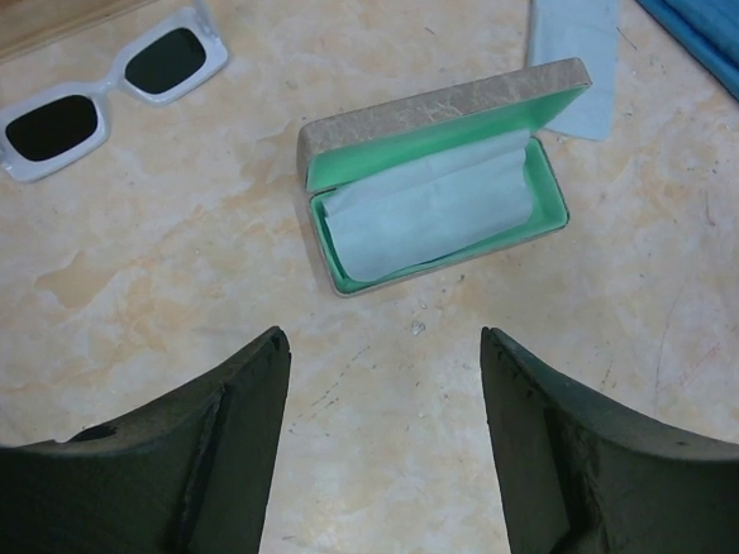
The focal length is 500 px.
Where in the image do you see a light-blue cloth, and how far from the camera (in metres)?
(427, 215), 0.313 metres

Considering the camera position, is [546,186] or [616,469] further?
[546,186]

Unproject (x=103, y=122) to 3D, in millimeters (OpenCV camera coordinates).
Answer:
(-158, -92, 296)

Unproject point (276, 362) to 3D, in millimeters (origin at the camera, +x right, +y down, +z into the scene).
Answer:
(-25, 23, 132)

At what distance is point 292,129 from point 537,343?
209 millimetres

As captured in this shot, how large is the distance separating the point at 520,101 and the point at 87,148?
0.248 m

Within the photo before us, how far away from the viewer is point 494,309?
317mm

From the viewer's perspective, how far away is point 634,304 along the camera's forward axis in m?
0.331

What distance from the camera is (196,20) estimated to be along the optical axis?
311mm

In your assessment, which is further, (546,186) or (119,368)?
(546,186)

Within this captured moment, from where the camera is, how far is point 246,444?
104 mm

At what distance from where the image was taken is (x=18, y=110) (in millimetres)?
289

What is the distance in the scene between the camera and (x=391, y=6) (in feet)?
1.117

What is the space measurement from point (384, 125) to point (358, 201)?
0.223 feet

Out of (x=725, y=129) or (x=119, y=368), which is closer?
(x=119, y=368)

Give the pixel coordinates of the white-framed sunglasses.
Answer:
[104,94]

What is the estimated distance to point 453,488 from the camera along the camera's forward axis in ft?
0.971

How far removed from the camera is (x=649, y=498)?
5.3 cm

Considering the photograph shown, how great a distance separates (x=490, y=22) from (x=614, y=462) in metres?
0.358
